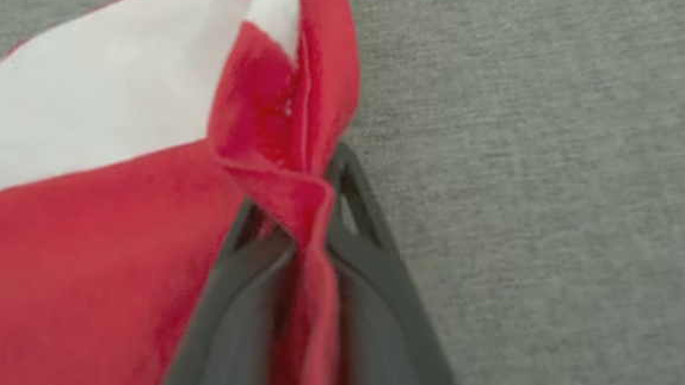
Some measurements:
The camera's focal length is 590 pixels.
What distance separates the spot at pixel (479, 316) from the camera?
Close to 119 mm.

Next, the distance between the spot at pixel (517, 8) and the spot at pixel (517, 12).
Roughly 1 mm in a straight line.

Find the depth of the spot at pixel (451, 143).
The camera is 129 mm from the spot at pixel (451, 143).

is the camera less than 200 mm away from the spot at pixel (409, 215)
yes

Taking depth into account, what's the distance between the spot at pixel (479, 316) and the spot at pixel (451, 143)?
approx 35 mm

What is the true 3D distance from the spot at pixel (409, 215) to the spot at pixel (587, 137)?
They're about 41 mm apart.

Along the viewing direction, how far away is the spot at pixel (587, 137)?
128 mm from the camera.

